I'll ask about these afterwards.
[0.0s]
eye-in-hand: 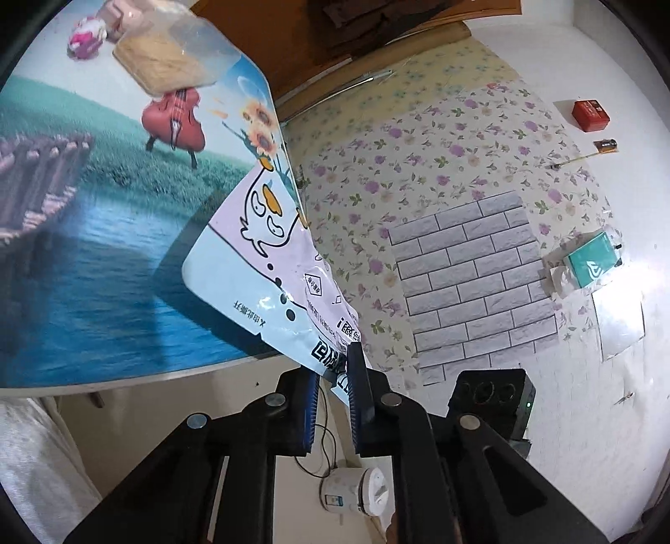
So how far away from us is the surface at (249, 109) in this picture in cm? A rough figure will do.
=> About 18 centimetres.
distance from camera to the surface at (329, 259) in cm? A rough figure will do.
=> About 118 centimetres.
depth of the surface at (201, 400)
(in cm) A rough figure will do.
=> About 58 centimetres.
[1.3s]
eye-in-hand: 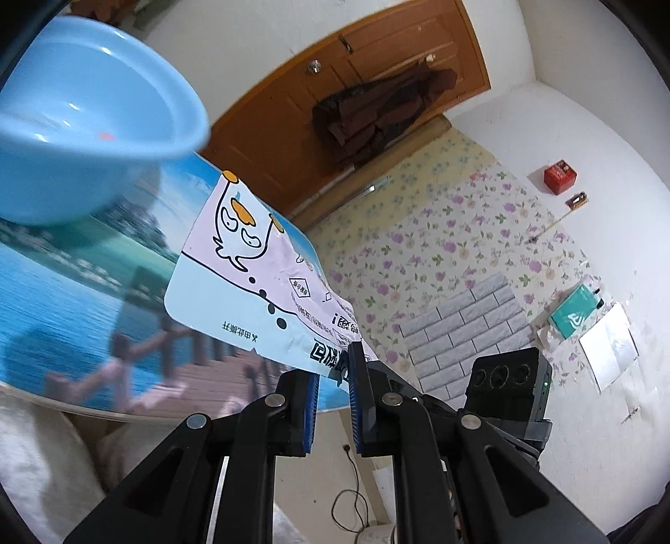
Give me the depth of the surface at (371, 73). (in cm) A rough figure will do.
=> About 115 centimetres.
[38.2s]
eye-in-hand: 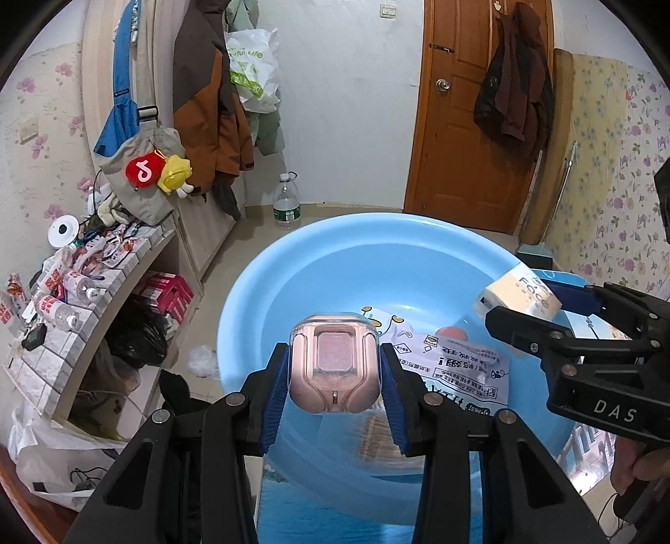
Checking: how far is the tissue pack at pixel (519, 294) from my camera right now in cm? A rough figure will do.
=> About 13 centimetres.
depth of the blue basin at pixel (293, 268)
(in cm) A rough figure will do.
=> About 21 centimetres.
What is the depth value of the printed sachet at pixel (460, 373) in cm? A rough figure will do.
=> About 17 centimetres.
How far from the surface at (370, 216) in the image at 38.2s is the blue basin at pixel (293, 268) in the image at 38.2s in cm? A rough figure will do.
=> About 9 centimetres.
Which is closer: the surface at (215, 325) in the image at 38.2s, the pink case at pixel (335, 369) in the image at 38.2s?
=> The pink case at pixel (335, 369) in the image at 38.2s.
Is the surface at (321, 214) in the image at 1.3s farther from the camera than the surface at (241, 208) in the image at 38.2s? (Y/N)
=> Y.
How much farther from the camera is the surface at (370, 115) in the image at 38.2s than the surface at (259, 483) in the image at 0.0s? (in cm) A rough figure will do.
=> 111 centimetres.
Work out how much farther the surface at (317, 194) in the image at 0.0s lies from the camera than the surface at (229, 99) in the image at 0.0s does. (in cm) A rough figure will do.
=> About 108 centimetres.
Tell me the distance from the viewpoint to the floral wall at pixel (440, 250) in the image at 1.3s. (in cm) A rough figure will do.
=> About 128 centimetres.
